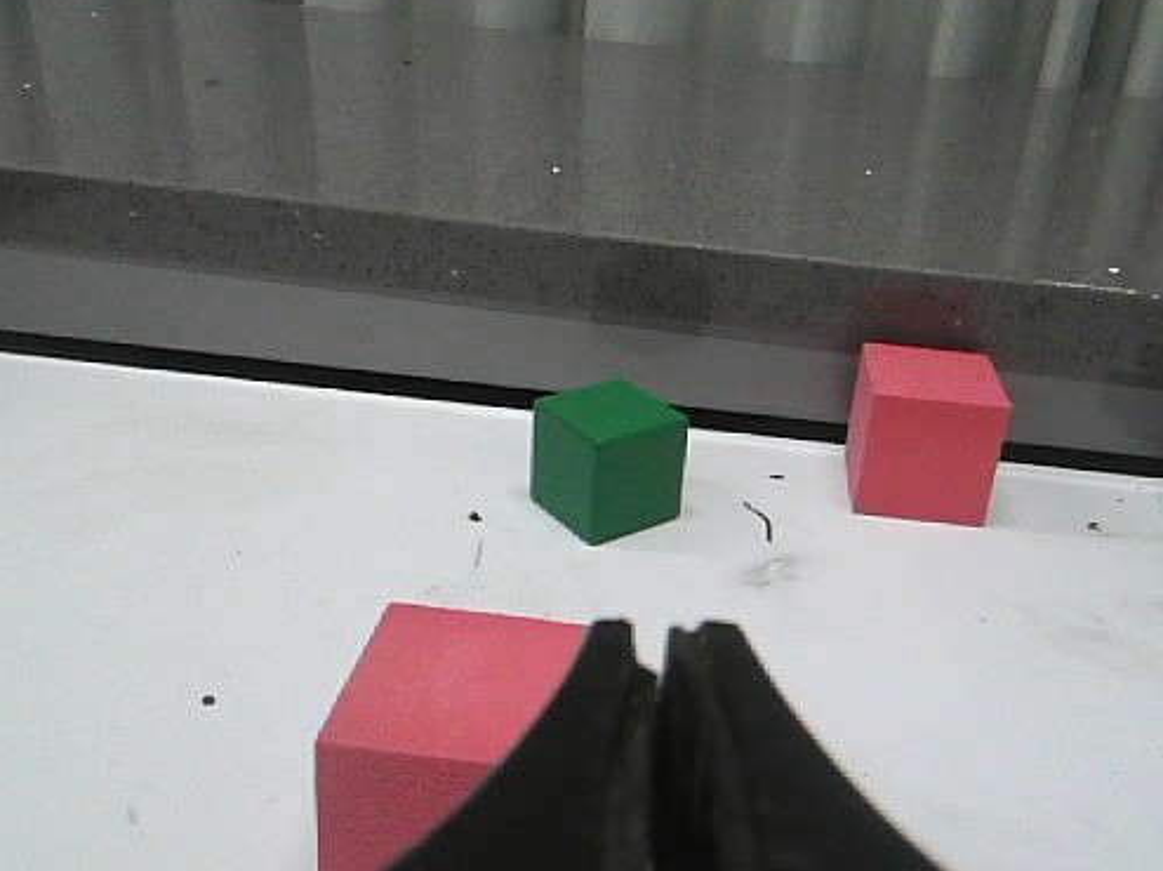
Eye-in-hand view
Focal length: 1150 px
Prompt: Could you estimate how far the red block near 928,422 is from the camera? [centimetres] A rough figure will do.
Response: I'd estimate 50 cm.

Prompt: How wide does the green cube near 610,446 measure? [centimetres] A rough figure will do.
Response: The green cube near 610,446: about 7 cm.

